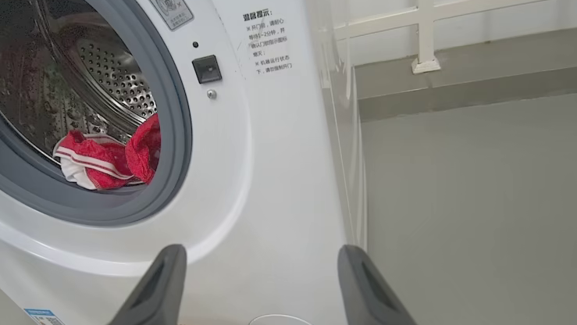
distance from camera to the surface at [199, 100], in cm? 33.9 cm
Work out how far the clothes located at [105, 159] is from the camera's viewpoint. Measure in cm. 47.4 cm
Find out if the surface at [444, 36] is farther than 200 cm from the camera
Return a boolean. false
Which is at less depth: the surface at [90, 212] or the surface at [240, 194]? the surface at [240, 194]
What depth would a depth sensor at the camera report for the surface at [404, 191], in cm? 82.6 cm
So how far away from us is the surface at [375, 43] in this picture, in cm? 113.0 cm
